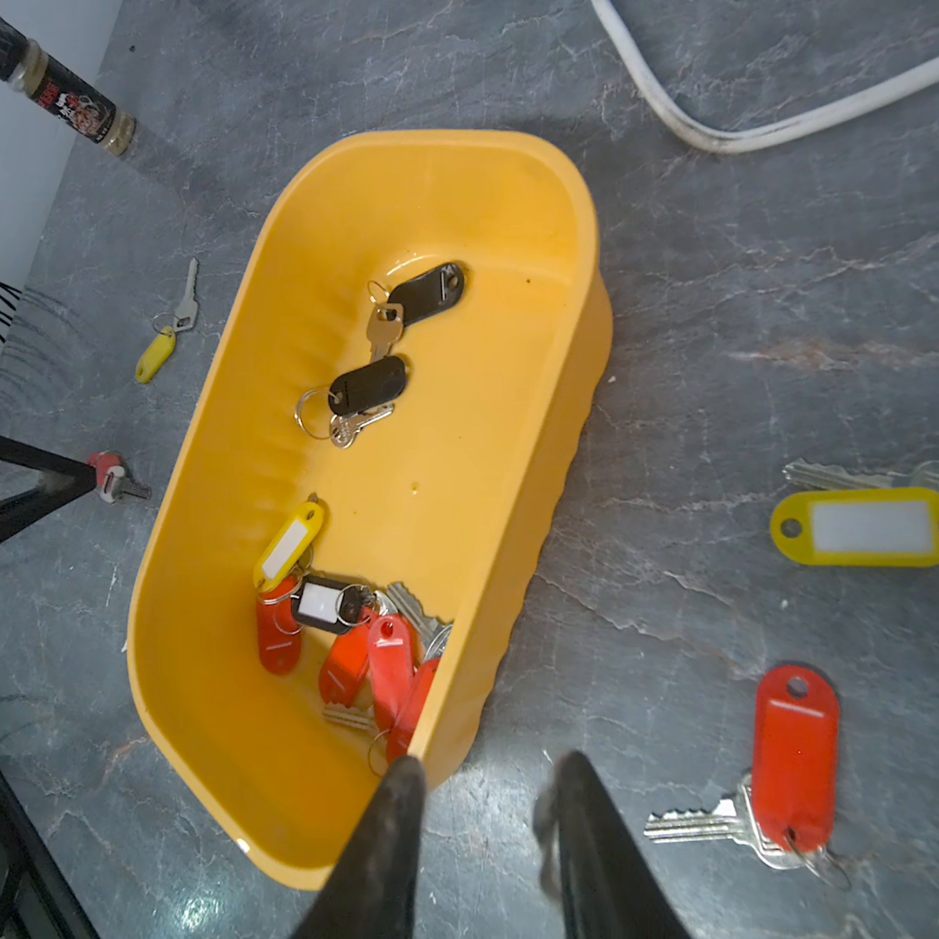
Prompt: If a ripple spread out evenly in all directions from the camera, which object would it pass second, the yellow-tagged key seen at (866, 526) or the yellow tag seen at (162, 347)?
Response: The yellow tag.

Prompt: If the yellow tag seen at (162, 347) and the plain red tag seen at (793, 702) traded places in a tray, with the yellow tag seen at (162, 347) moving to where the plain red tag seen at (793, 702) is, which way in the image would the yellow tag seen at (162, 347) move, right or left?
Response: Right.

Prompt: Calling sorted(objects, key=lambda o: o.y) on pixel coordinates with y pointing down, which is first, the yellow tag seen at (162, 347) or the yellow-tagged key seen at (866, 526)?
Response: The yellow tag.

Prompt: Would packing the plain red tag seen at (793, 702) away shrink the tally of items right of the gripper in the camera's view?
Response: Yes.

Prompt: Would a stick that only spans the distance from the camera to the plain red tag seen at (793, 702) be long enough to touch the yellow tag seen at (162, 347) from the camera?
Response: No.

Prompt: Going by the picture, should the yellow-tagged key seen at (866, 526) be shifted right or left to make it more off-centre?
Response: Right.

